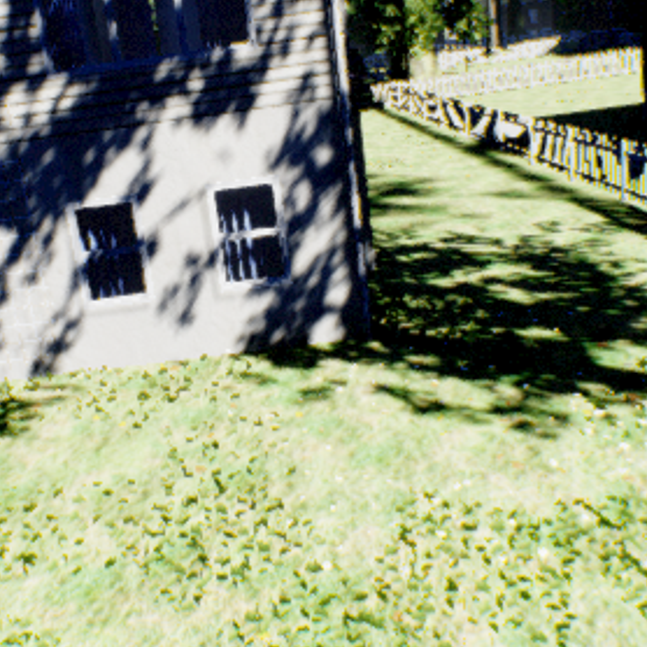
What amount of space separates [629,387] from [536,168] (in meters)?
12.9

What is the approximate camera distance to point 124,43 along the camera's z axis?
59.3 feet

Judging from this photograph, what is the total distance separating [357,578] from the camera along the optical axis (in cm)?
665

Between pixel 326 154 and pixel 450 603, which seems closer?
pixel 450 603

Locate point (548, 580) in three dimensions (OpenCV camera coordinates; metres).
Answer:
(1.69, 1.94, 6.53)

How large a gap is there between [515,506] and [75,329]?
6.46m

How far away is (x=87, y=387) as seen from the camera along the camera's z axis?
10.4 metres

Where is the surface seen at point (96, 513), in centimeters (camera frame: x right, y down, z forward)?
(-234, 189, 769)

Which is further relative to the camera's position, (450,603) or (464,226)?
(464,226)

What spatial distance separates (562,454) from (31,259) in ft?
23.6

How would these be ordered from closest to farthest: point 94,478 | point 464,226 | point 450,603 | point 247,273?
1. point 450,603
2. point 94,478
3. point 247,273
4. point 464,226

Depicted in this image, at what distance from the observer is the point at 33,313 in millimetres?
10527

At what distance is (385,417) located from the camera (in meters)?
9.06

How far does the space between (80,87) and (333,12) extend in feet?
11.7

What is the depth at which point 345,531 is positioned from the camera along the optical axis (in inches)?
284

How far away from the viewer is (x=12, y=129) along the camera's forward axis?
9.53m

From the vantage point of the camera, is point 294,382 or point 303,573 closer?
point 303,573

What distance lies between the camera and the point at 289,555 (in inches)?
274

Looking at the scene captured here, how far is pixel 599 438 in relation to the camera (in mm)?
8359

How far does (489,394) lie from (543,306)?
2.95 metres

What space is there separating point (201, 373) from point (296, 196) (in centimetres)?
278

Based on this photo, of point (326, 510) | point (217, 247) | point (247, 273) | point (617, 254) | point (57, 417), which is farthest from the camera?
point (617, 254)

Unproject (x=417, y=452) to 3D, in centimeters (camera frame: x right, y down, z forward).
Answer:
(92, 129, 834)
